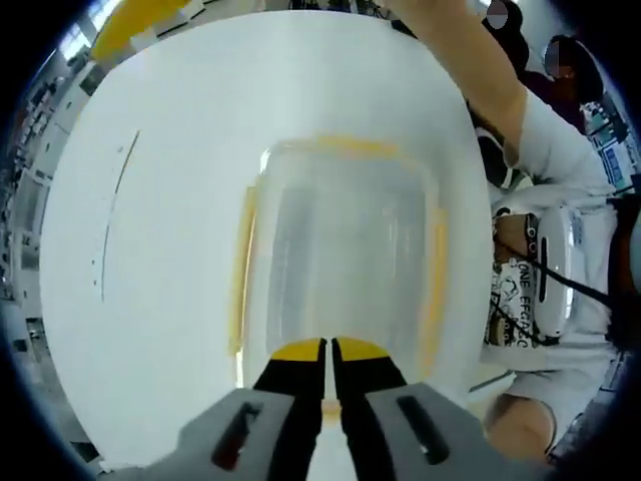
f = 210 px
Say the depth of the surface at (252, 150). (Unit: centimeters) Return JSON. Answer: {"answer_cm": 21.6}
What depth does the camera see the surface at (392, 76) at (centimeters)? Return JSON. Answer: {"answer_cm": 24.7}
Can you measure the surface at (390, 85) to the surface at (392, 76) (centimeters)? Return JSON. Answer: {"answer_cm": 2.9}
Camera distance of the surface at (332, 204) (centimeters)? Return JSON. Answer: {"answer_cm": 21.1}
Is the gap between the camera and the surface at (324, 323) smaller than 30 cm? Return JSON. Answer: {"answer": true}
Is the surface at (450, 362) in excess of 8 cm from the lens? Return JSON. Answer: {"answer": true}
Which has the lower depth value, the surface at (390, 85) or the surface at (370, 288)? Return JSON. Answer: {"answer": "surface at (370, 288)"}
